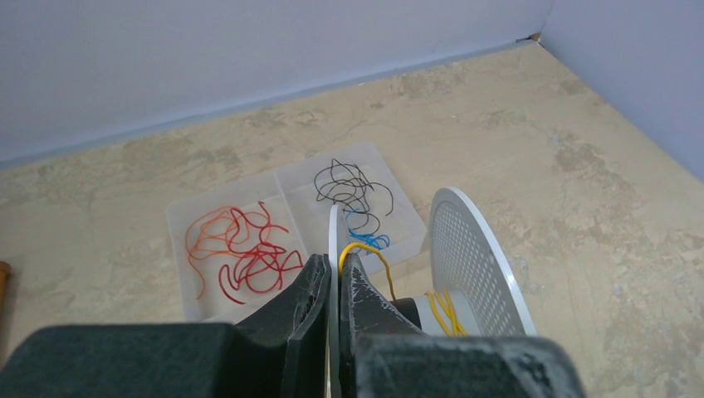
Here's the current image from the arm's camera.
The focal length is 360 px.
Prompt: Between the spot at <599, 333> and the spot at <485, 241>, which is further from where the shot was taken?
Response: the spot at <599, 333>

Prompt: Tell me how far into the scene the spot at <591, 30> sits, measured from the camera.
Response: roughly 27in

Prompt: I need to know: is the spot at <635, 256> nearer the camera than the spot at <324, 88> is?
Response: yes

